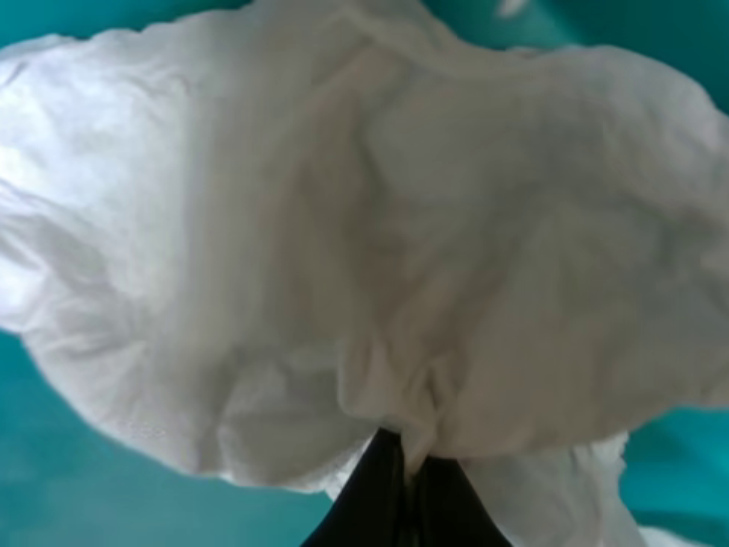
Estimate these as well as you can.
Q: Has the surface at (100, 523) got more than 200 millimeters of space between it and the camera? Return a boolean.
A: false
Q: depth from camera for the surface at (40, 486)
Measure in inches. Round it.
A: 5 inches
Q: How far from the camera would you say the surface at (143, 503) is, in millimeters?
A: 115 millimeters
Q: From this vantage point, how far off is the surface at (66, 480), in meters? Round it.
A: 0.11 meters
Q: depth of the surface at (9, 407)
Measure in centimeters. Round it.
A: 11 centimeters
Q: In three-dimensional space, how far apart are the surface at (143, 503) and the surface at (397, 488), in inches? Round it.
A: 3 inches
